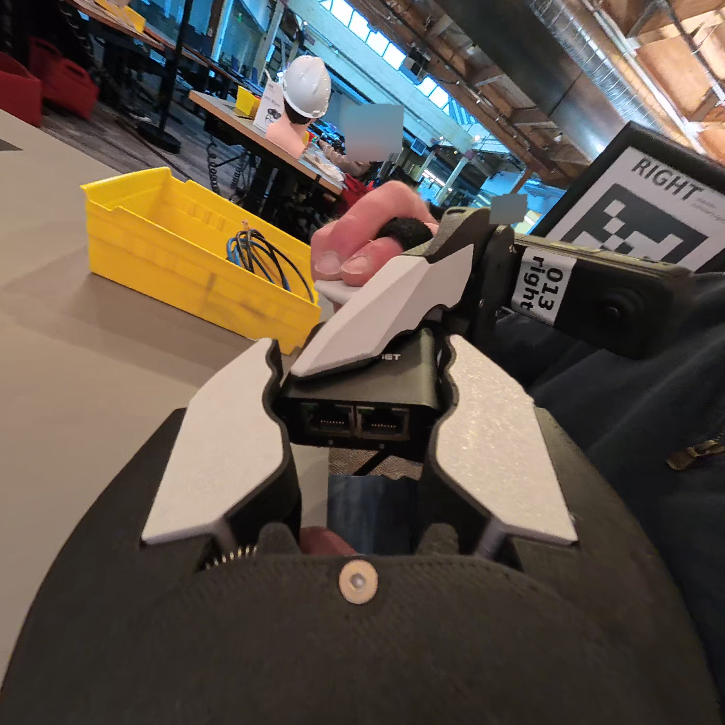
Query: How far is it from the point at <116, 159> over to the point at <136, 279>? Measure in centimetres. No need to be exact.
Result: 280 centimetres.
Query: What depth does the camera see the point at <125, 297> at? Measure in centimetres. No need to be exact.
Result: 39 centimetres.
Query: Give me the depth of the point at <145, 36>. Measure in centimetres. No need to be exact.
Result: 269 centimetres.
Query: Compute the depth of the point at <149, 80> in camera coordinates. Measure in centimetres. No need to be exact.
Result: 399 centimetres.
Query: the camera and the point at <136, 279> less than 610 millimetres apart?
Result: Yes.
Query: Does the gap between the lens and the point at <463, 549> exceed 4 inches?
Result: No.
